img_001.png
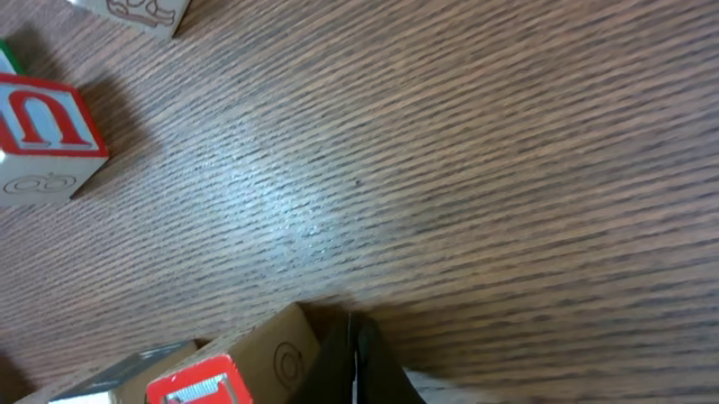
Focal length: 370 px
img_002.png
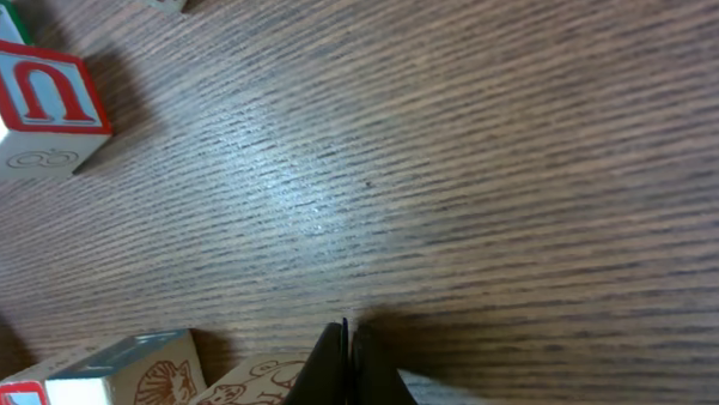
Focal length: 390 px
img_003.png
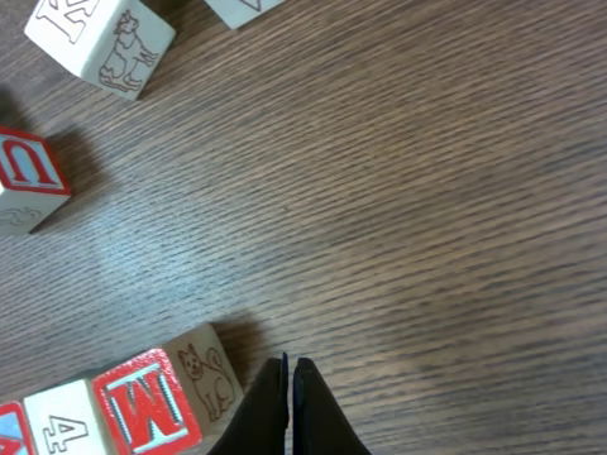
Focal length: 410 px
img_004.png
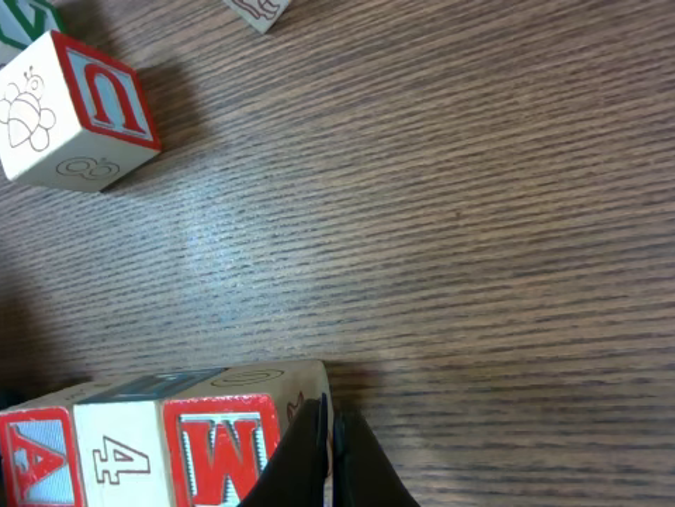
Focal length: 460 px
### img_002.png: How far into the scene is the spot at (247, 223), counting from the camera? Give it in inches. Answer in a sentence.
As far as I can tell, the spot at (247, 223) is 4.3 inches from the camera.

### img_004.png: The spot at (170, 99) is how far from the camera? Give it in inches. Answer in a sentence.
The range from the camera to the spot at (170, 99) is 5.4 inches.

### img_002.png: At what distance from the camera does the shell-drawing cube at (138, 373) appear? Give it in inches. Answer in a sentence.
The shell-drawing cube at (138, 373) appears at a camera distance of 4.1 inches.

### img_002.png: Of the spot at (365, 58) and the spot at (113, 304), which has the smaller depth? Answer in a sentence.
Checking the spot at (365, 58) against the spot at (113, 304), the one with less depth is the spot at (365, 58).

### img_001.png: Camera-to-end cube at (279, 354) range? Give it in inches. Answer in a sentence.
The camera sees the end cube at (279, 354) at a depth of 3.4 inches.

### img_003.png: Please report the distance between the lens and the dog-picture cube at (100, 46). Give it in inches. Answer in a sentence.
Looking through the camera, the dog-picture cube at (100, 46) is about 4.9 inches away.

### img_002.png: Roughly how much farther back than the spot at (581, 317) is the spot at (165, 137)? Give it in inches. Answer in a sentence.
From the camera, the spot at (165, 137) is more distant than the spot at (581, 317) by 1.4 inches.

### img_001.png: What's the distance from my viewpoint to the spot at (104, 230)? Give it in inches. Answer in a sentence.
Seen from the camera, the spot at (104, 230) lies at a depth of 5.1 inches.

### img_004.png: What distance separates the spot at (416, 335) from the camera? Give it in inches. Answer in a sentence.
From where the picture was taken, the spot at (416, 335) is about 4.5 inches away.

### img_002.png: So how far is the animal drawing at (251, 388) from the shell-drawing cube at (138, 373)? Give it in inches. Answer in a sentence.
distance from the animal drawing at (251, 388) to the shell-drawing cube at (138, 373) is roughly 1.5 inches

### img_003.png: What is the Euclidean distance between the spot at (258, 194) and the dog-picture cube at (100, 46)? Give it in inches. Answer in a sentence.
The vector from the spot at (258, 194) to the dog-picture cube at (100, 46) has a length of 2.7 inches.

